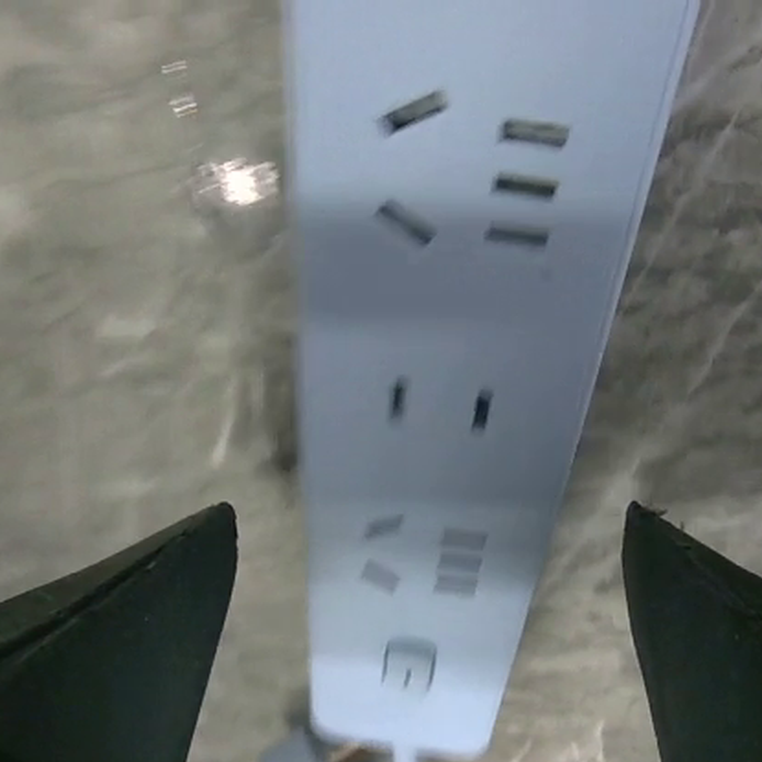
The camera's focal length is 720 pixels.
what's the side-to-side gap from the fingers to the white plastic USB socket strip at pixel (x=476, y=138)
(in cm)
0.8 centimetres to the right
